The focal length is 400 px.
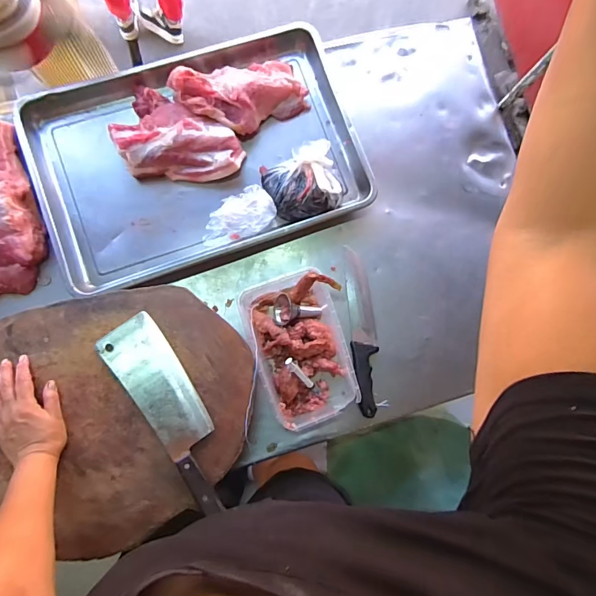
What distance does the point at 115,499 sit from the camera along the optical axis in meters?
0.59

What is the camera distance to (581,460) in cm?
20.3

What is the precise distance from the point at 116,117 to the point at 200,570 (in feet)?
2.53

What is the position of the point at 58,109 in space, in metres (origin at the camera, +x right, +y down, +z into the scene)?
(-0.440, -0.346, 0.732)

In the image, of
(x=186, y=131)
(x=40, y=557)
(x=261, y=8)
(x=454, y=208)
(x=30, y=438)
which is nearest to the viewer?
(x=40, y=557)

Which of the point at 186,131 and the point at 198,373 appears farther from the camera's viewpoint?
the point at 186,131

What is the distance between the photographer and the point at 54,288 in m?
0.71

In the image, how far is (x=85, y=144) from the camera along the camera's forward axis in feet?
2.45

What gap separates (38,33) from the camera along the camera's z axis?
1.157 ft

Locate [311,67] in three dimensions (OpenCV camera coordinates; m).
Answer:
(0.027, -0.461, 0.795)

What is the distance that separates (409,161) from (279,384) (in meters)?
0.49

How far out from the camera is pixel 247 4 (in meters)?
1.54

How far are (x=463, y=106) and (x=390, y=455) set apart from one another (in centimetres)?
75.3

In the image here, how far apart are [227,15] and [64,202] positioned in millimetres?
1222

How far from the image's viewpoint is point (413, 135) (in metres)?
0.79

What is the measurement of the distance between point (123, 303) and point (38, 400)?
0.18 metres

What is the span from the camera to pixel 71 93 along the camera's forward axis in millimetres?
730

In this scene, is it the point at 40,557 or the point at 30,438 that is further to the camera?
the point at 30,438

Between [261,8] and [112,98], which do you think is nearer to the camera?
[112,98]

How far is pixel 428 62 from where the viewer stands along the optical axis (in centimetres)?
82.9

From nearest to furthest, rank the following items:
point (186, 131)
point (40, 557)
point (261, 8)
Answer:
point (40, 557) < point (186, 131) < point (261, 8)

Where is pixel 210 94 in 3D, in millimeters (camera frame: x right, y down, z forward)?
(-158, -368, 721)

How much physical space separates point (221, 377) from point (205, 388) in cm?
3.0
